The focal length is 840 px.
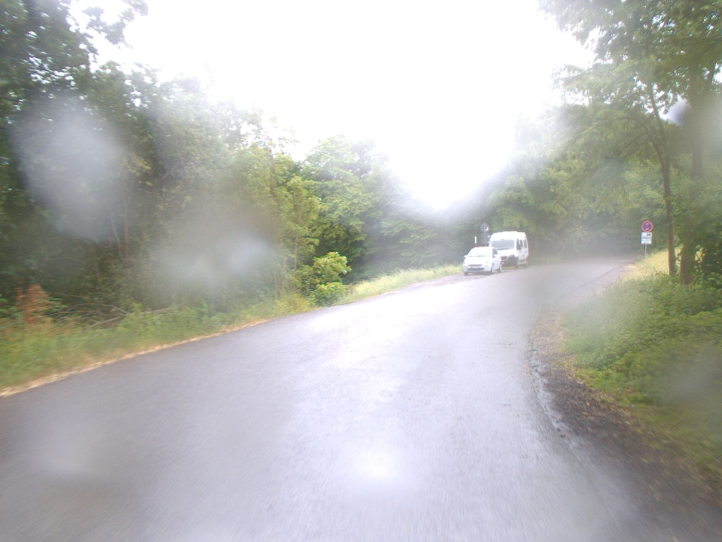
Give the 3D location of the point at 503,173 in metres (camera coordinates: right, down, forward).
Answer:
(13.06, -8.53, 76.82)

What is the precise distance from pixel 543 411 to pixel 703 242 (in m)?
7.34

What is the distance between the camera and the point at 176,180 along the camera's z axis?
27.1 metres

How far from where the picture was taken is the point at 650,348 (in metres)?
11.0

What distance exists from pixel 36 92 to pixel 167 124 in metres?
4.63

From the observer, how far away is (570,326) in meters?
18.3

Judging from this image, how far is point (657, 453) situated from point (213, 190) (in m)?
22.6

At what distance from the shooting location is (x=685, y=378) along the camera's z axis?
10.4 meters

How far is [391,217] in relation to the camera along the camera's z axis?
7945 cm

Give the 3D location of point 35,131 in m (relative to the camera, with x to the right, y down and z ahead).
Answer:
(-7.40, -3.02, 19.20)

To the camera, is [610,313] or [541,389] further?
[610,313]

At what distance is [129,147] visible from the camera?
81.8ft

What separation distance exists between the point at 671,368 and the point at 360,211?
68.2 m

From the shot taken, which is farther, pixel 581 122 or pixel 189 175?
pixel 189 175

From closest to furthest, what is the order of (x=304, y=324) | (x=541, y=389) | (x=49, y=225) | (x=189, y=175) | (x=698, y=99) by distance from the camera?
(x=541, y=389)
(x=304, y=324)
(x=698, y=99)
(x=189, y=175)
(x=49, y=225)

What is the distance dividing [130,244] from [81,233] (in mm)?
1527

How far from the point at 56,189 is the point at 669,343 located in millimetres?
19656

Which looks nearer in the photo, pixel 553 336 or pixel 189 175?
pixel 553 336

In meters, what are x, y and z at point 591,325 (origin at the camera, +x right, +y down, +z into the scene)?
(4.86, 1.11, 17.69)

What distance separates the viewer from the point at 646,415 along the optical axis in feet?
29.9

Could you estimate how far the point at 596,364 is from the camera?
503 inches

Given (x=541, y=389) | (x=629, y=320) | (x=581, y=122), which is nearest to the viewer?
(x=541, y=389)

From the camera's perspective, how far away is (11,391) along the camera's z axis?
9429 mm
